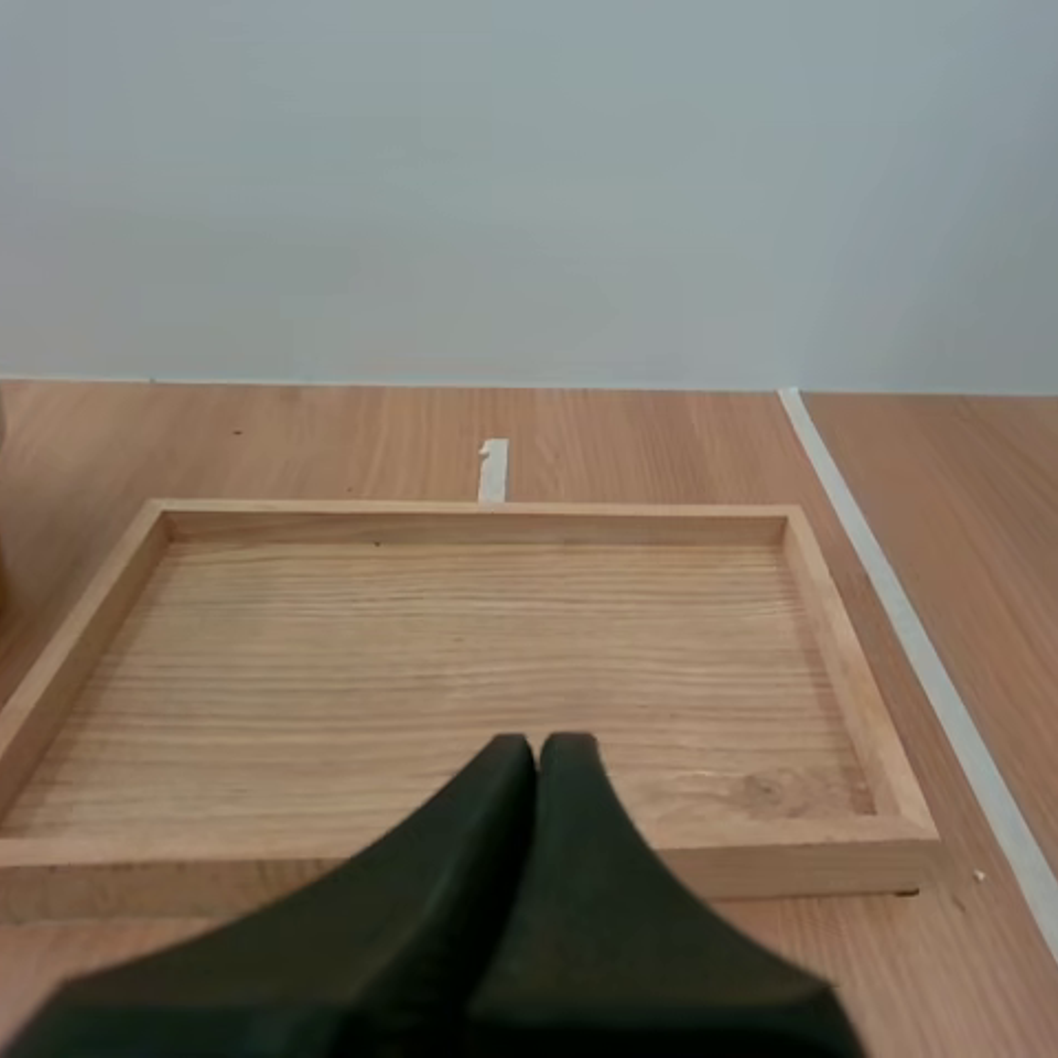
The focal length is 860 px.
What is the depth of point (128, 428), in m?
0.417
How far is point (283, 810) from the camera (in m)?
0.241
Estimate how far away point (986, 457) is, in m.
0.450
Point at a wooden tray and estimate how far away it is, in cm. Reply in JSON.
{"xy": [272, 673], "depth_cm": 28.3}
